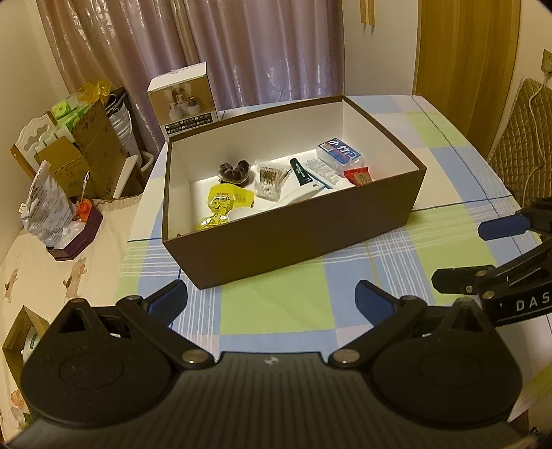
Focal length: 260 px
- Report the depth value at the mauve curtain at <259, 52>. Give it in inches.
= 51.3
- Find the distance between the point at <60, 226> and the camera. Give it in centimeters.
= 80.2
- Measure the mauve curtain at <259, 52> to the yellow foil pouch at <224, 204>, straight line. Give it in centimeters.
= 130.8
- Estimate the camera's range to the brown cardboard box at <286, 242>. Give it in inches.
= 12.5
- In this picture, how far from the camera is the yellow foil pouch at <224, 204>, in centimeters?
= 42.5
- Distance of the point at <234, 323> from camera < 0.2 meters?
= Nope.
